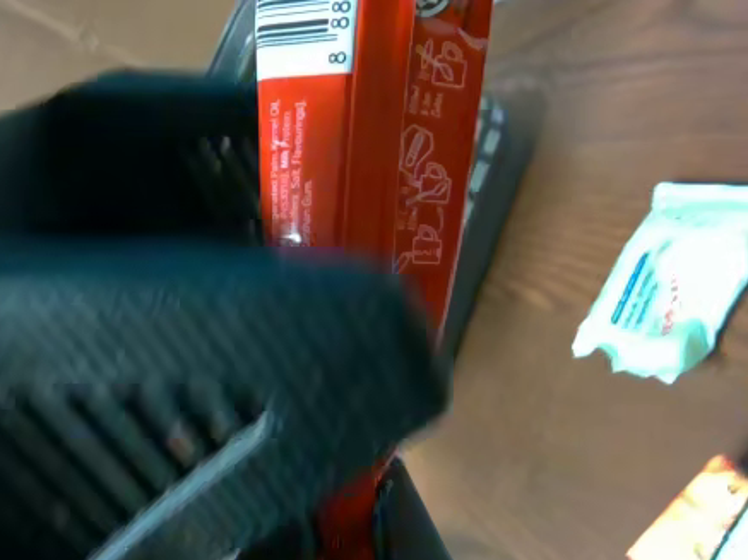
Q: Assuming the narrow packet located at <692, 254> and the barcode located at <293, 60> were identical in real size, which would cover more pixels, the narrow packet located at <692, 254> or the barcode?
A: The barcode.
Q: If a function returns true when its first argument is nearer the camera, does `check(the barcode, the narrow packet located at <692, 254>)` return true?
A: Yes.
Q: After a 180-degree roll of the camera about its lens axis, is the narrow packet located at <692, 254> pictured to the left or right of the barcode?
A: Left.
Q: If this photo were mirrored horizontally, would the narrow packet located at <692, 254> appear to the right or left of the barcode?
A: Left.
